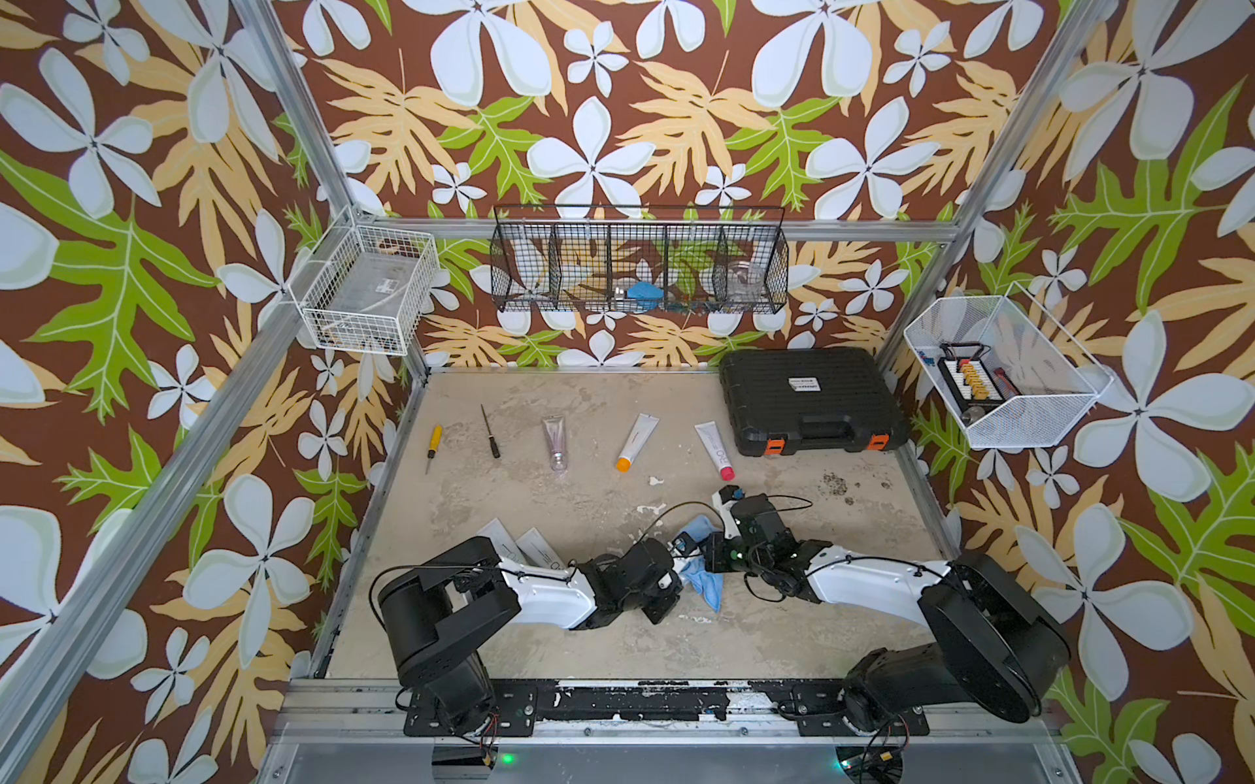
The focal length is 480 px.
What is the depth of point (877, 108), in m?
0.80
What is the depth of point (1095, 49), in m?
0.70
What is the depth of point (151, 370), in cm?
54.6
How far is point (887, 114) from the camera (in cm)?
80.3
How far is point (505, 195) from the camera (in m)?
0.91
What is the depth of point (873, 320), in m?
1.16
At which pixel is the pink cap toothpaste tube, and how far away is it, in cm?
(708, 432), 110.1 cm
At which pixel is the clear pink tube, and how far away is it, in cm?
(555, 426), 112.5 cm
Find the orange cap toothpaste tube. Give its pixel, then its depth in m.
(644, 428), 1.105 m
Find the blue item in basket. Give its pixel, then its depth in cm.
(646, 294), 96.3 cm
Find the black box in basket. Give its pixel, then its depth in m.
(967, 377), 0.846 m
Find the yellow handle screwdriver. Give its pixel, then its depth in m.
(437, 433), 1.103 m
